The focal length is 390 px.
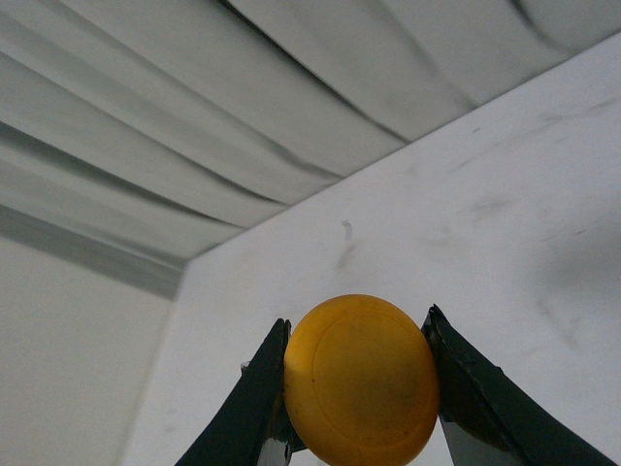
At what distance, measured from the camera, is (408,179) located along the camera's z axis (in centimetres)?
43.4

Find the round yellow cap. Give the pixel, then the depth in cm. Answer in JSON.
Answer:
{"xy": [359, 380], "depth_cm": 7.9}

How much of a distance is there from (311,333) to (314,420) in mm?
17

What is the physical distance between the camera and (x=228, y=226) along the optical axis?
0.685m

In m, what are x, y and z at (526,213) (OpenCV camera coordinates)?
(0.173, -0.020, 0.310)

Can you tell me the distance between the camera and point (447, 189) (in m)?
0.384

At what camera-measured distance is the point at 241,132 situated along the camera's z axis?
0.456 meters

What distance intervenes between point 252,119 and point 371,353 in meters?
0.384

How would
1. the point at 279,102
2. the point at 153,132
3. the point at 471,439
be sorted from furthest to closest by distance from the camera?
1. the point at 153,132
2. the point at 279,102
3. the point at 471,439

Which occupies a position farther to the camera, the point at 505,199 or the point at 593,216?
the point at 505,199

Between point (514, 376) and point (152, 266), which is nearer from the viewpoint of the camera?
point (514, 376)

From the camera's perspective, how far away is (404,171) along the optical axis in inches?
17.52

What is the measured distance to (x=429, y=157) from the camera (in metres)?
0.422

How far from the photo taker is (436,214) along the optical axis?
1.252 feet

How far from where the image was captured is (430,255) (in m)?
0.367

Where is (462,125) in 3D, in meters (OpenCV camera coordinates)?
(0.158, -0.118, 0.404)

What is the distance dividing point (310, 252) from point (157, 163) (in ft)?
0.787
